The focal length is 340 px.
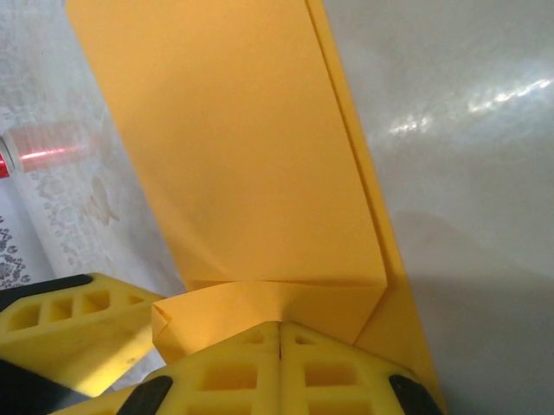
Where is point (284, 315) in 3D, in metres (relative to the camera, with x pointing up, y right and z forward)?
(-0.027, 0.002, 0.088)

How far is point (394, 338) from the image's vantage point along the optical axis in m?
0.07

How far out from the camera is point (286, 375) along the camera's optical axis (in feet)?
0.21

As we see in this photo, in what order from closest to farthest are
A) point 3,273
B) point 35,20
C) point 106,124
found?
point 106,124, point 35,20, point 3,273

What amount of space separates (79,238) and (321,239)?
0.945 ft

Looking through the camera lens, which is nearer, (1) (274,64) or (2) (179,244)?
(1) (274,64)

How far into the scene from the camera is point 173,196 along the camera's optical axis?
113 millimetres

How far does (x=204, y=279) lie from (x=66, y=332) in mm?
53

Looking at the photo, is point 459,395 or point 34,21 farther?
point 34,21

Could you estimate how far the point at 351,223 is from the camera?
2.46 inches

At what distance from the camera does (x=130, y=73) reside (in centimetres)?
10.6

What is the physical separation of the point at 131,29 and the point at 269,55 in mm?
57

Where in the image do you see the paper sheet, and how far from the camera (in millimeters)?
[241, 156], 79 millimeters

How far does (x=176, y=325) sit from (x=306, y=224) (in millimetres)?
75

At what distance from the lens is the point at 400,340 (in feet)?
0.21

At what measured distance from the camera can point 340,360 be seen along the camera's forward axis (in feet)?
0.23

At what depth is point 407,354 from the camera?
0.210 feet

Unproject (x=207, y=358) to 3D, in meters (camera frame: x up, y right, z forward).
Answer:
(-0.031, -0.014, 0.070)
